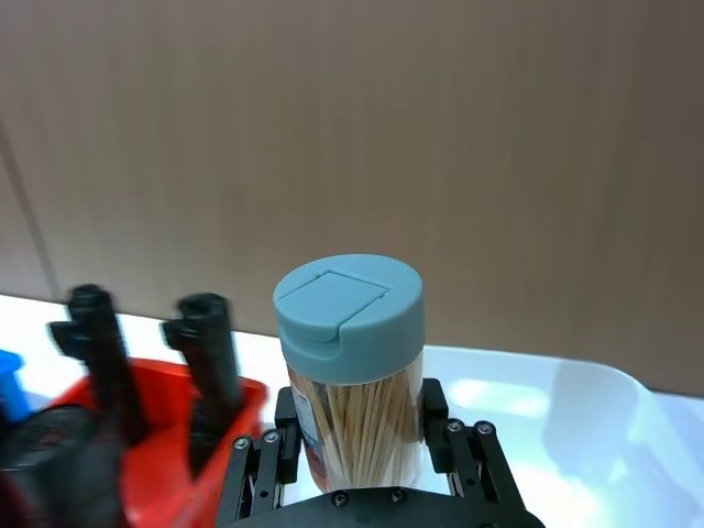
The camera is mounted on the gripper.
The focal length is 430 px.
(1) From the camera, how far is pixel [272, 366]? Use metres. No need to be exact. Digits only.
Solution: 0.53
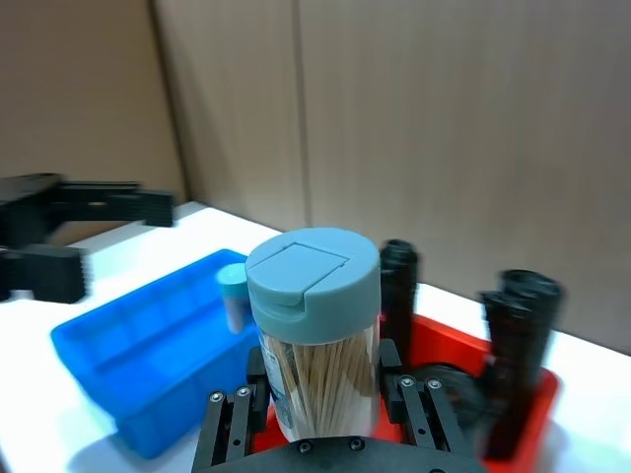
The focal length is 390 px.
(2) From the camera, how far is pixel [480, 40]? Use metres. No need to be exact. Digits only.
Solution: 0.42
